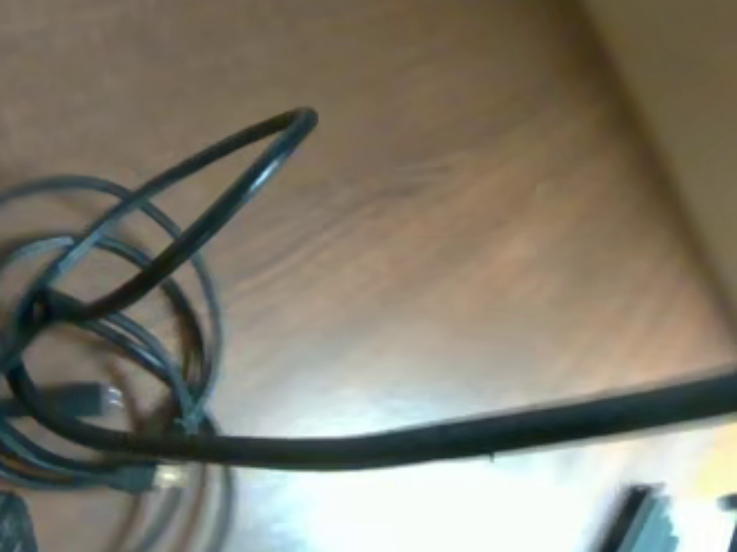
Determine whether the point at (502, 230) or the point at (121, 268) is closer to the camera. point at (121, 268)
What's the camera's distance to the point at (263, 237) (millimetres)? Just the number. 437
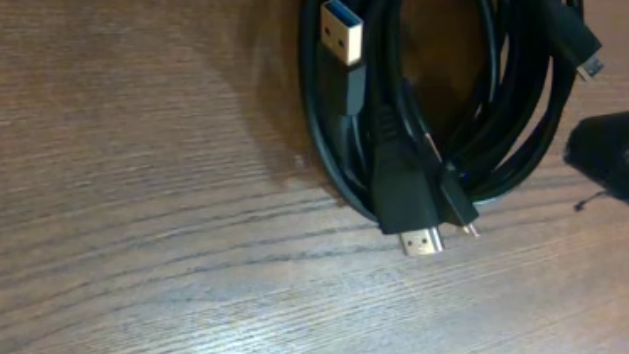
Determine whether the point at (612, 282) or the point at (462, 113) is closer to the camera. point at (462, 113)
What's the camera's distance to the point at (125, 177) (millimetres)? Just the number. 162
